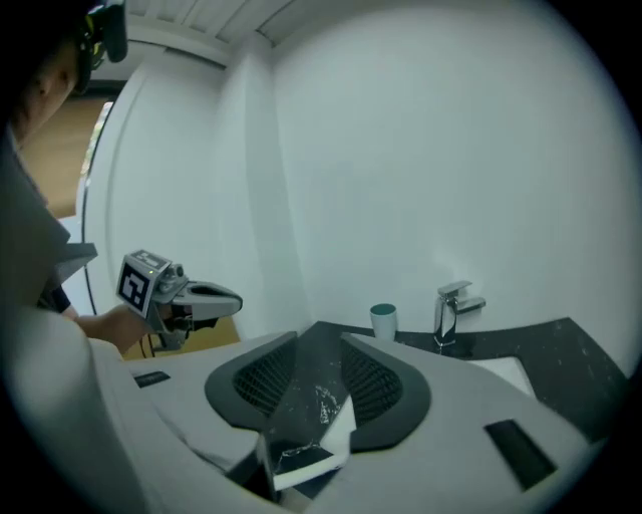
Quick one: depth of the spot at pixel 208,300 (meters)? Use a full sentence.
Measured from the camera, the spot at pixel 208,300 is 0.178 m away.
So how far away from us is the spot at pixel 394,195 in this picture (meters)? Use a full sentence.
The z-distance from the camera to the spot at pixel 394,195 is 0.437 m.
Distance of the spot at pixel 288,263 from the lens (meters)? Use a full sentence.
The image puts the spot at pixel 288,263 at a depth of 0.614 m.
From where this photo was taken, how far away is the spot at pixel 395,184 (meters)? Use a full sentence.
Measured from the camera, the spot at pixel 395,184 is 0.428 m away.
